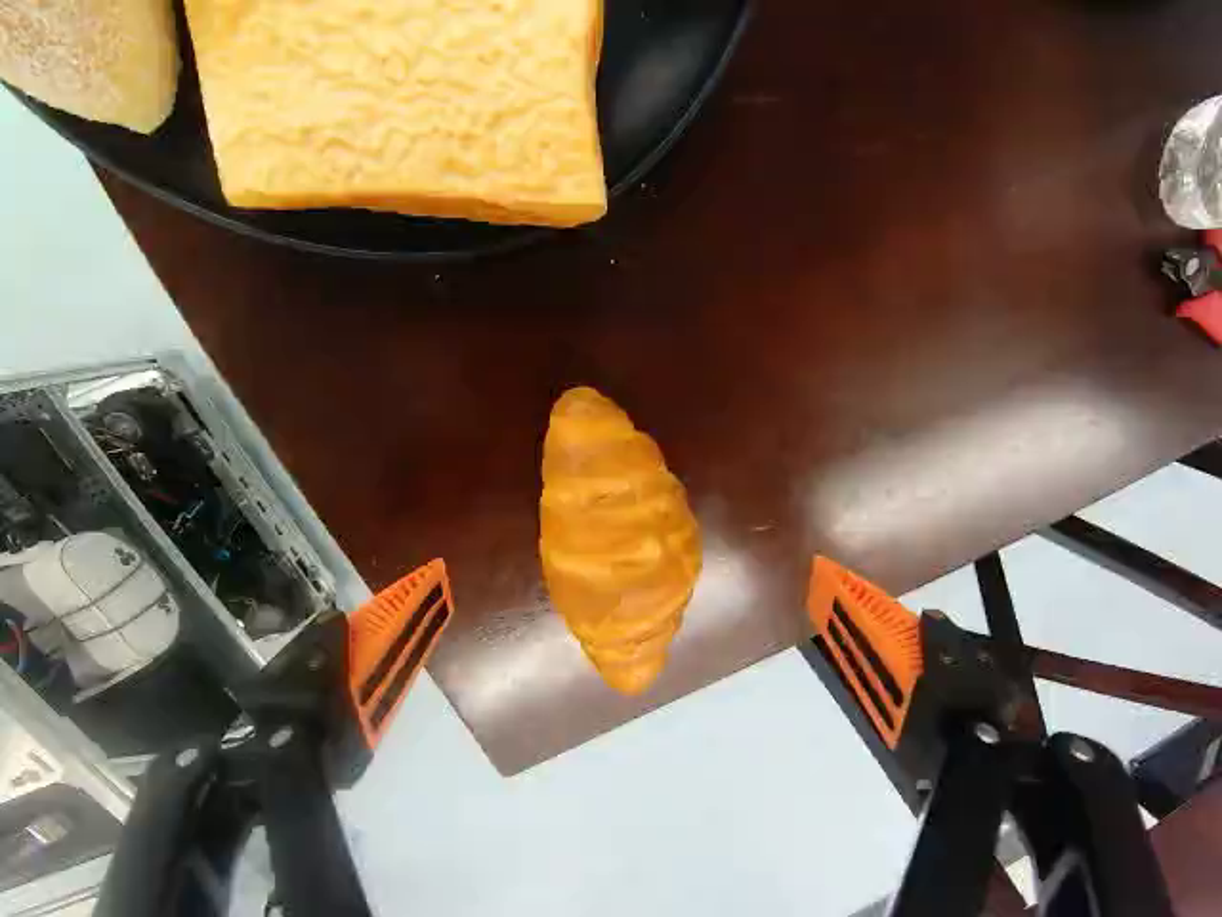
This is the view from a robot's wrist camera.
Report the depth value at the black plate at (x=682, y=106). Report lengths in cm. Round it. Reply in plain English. Close to 15 cm.
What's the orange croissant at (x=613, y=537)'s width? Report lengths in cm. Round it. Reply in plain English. I'd estimate 7 cm.
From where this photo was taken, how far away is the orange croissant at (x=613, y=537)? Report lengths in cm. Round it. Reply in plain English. Close to 17 cm.
